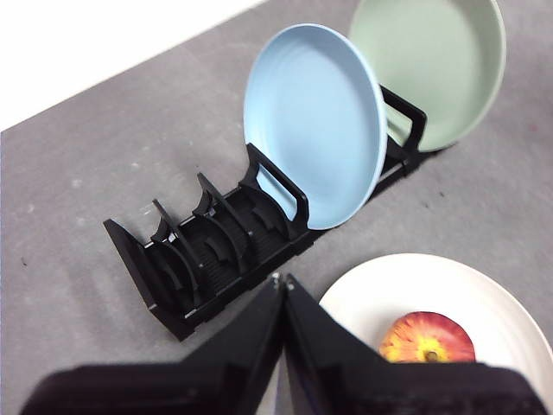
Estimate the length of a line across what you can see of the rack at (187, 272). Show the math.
Actual size ≈ 17.5 cm
Opposite edges: (136, 285), (297, 187)
Apparent size = √((297 − 136)² + (285 − 187)²) = 188 px
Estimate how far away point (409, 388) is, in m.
0.05
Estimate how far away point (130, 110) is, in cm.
61.9
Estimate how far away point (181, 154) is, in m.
0.55
